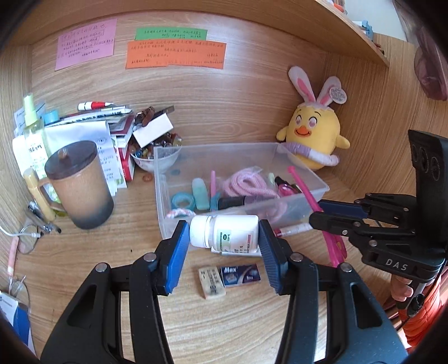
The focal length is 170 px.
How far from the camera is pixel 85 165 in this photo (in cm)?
16.0

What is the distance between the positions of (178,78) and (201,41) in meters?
0.10

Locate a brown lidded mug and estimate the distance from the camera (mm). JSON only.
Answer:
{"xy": [79, 184], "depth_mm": 161}

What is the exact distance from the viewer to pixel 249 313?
0.15 m

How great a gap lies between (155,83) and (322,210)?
0.36 metres

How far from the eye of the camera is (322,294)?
170 millimetres

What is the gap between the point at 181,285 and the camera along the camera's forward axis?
0.566 ft

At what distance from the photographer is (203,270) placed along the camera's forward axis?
0.18 meters

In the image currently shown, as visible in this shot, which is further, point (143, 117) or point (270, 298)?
point (143, 117)

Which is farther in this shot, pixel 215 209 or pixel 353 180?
pixel 353 180

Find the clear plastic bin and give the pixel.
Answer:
[165, 195]

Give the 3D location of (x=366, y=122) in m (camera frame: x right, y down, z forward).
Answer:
(0.357, -0.147, 0.302)

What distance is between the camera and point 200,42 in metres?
0.27

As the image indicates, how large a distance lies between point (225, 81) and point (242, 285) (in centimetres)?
38.9

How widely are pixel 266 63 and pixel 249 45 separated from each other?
0.06 meters

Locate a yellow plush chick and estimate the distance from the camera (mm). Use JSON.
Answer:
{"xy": [315, 137], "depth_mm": 353}

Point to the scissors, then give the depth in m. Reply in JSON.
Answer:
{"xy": [332, 240], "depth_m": 0.138}

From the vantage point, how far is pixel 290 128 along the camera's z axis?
418 mm

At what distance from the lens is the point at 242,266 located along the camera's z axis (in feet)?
0.65

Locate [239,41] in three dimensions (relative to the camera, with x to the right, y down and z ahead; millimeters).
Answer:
(36, -309, 288)

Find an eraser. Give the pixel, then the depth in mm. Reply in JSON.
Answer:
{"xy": [212, 283], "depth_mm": 172}

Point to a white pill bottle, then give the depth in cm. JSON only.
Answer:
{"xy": [224, 230], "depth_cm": 11.2}

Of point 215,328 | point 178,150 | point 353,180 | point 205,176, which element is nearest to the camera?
point 215,328
